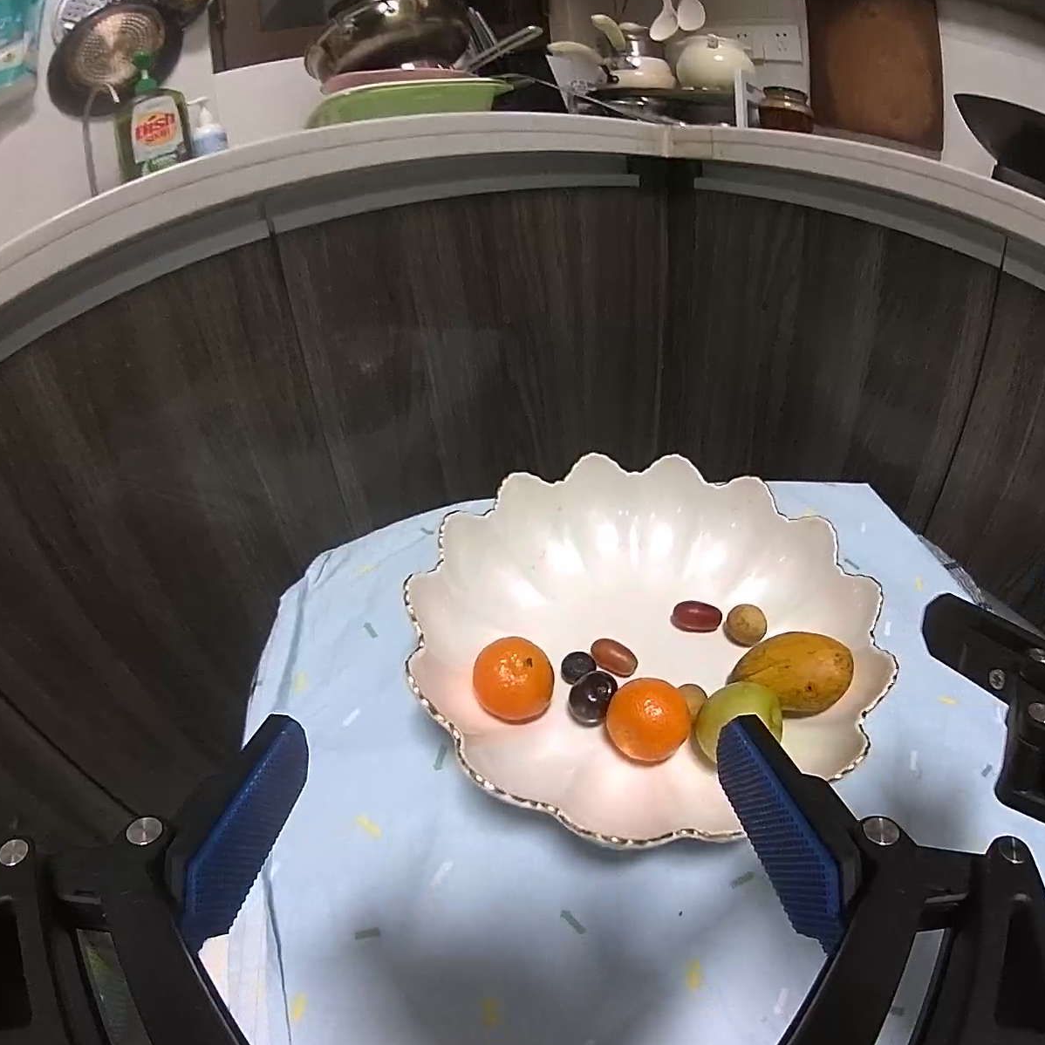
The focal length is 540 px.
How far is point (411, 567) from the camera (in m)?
0.406
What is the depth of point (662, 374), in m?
0.644
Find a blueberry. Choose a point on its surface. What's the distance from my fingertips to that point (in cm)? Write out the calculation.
Where the fingertips would meet: pixel (511, 710), depth ≈ 13.1 cm
Blueberry: pixel (588, 700), depth ≈ 28.2 cm
Forward = object depth - fingertip depth = 28.2 - 13.1 = 15.1 cm
Right of the fingertips ≈ 4.1 cm
Down from the fingertips ≈ 3.6 cm
Distance = sqrt(forward^2 + right^2 + down^2) = sqrt(15.1^2 + 4.1^2 + 3.6^2) = 16.1 cm
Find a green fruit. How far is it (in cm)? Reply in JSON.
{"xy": [738, 700], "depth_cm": 24.6}
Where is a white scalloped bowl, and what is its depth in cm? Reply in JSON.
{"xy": [593, 555], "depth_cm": 37.9}
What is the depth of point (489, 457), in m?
0.546
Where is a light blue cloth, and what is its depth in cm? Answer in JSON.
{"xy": [428, 948], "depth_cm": 20.8}
